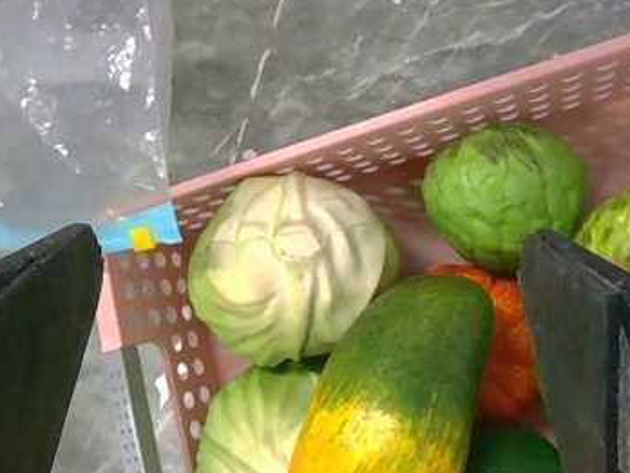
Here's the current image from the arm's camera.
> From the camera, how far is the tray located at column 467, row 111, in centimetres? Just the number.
30.7
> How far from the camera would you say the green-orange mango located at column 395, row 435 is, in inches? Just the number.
9.9
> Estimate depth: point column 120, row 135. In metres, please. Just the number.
0.295
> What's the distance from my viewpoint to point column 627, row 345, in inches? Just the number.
3.9
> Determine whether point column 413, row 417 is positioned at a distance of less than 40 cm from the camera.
yep
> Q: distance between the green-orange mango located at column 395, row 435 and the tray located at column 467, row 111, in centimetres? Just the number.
14.0
